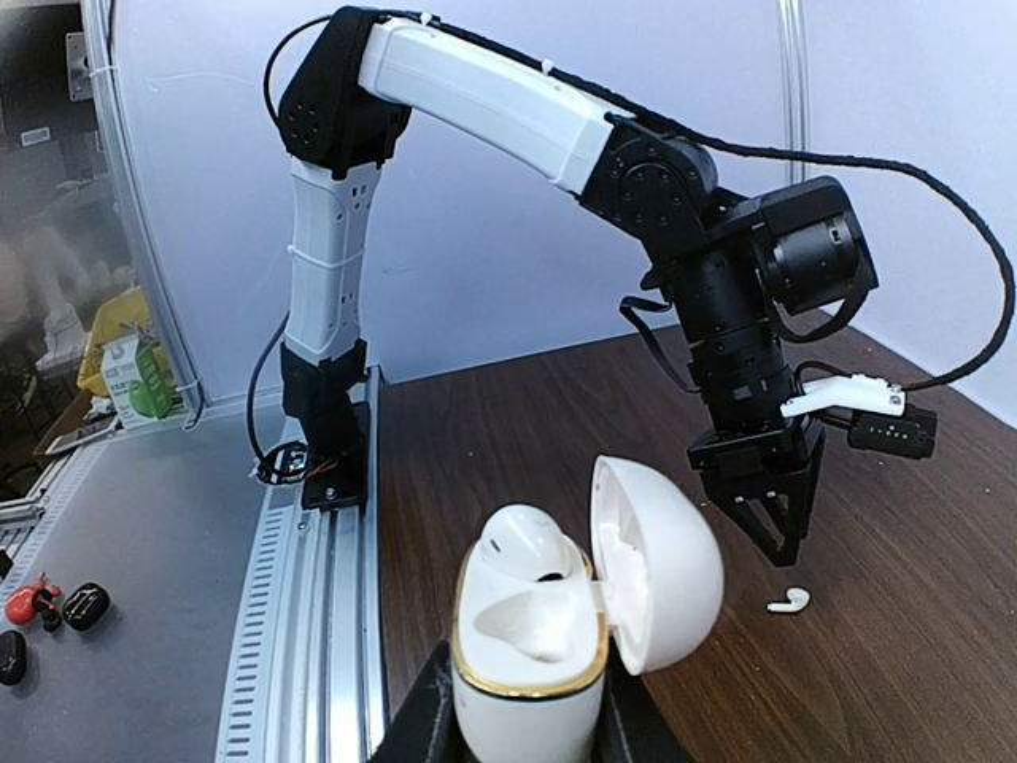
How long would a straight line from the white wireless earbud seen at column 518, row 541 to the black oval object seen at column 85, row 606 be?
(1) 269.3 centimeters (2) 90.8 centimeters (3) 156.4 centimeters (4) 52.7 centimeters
(4) 52.7 centimeters
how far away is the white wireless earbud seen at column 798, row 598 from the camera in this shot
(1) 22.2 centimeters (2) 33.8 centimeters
(2) 33.8 centimeters
